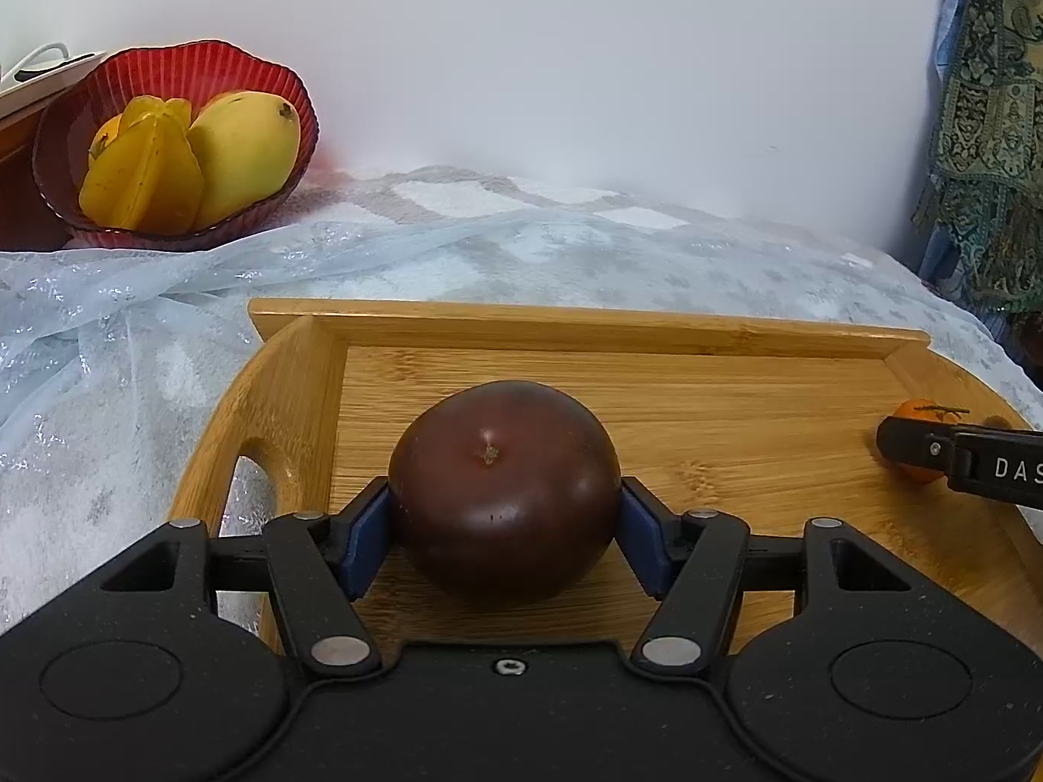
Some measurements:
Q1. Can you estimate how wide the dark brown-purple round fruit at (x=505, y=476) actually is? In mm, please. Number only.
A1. 56

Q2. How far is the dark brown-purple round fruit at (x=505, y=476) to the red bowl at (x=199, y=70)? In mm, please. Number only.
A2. 448

